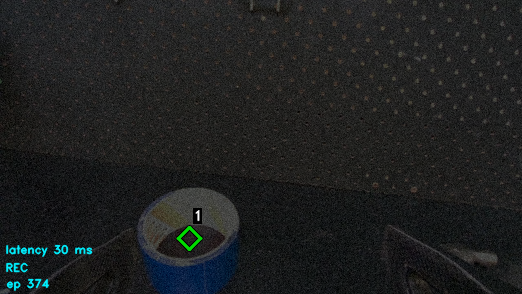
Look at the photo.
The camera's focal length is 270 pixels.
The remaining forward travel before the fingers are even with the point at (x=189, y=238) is 0.131 m.
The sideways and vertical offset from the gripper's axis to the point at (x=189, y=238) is 0.077 m left and 0.145 m down.
